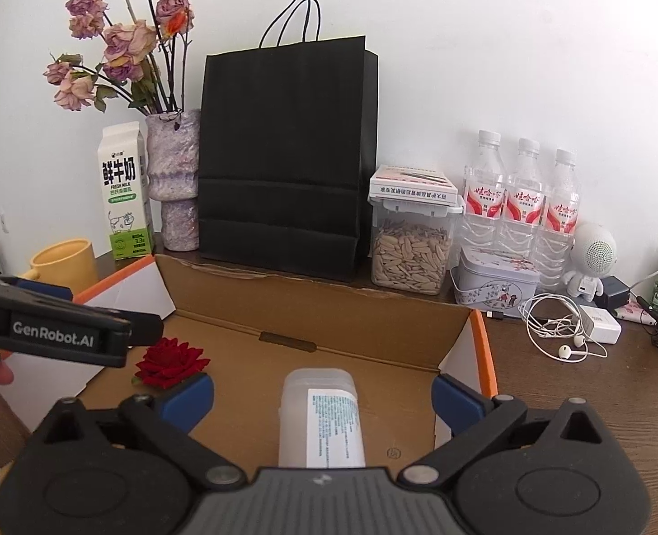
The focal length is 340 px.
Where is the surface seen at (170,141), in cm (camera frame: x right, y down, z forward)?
(-24.4, -20.0, 45.7)

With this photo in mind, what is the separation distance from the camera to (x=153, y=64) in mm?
411

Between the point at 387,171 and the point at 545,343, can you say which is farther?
the point at 387,171

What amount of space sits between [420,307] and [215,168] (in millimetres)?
363

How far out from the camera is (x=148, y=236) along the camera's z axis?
1.685ft

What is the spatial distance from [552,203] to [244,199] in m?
0.443

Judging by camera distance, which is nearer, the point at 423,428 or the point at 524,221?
the point at 423,428

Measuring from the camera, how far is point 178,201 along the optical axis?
20.05 inches

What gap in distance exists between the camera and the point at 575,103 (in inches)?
14.40

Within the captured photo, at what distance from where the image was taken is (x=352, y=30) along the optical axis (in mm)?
433

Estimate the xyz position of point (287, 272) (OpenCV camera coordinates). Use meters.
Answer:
(-0.059, 0.008, 0.479)

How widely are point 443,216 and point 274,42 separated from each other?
396 mm

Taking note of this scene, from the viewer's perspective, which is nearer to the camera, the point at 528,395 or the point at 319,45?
the point at 528,395

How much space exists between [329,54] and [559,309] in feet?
1.473

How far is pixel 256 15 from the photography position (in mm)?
456

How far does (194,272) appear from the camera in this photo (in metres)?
0.322

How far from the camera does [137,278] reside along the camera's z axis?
304 mm

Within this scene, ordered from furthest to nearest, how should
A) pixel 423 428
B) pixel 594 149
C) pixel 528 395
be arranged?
1. pixel 594 149
2. pixel 528 395
3. pixel 423 428

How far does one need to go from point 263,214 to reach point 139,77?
0.973 feet

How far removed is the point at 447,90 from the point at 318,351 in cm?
40.9

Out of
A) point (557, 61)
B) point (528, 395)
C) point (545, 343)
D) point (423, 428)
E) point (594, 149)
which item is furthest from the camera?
point (594, 149)

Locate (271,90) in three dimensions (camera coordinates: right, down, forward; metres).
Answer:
(-0.076, -0.240, 0.404)

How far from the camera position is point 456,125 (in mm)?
445
